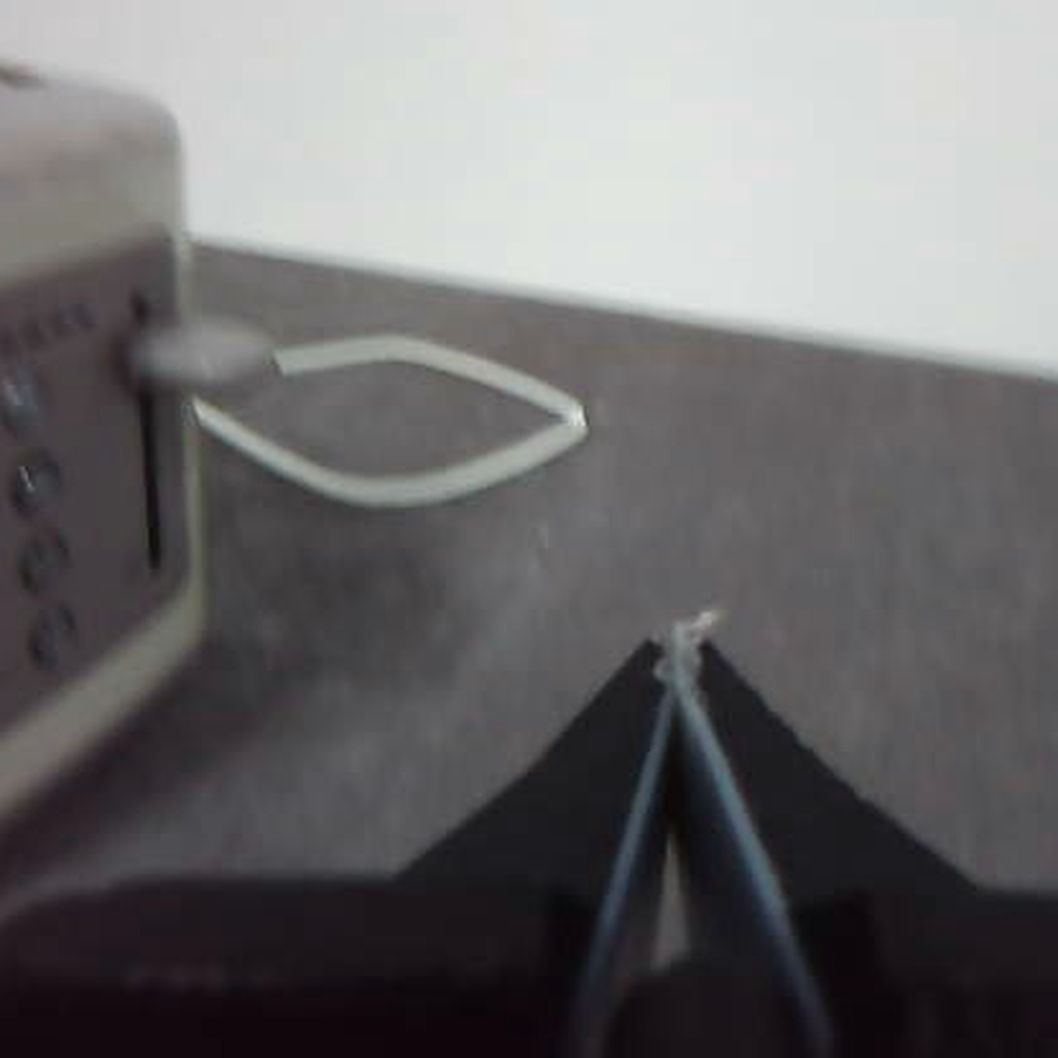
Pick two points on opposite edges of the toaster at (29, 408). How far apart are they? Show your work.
Physical size ≈ 18.5 cm
Opposite edges: (29, 75), (29, 799)
Size in the image = 799 - 75 = 724 px
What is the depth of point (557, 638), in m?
0.411
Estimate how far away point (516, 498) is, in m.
0.507
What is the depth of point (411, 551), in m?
0.455
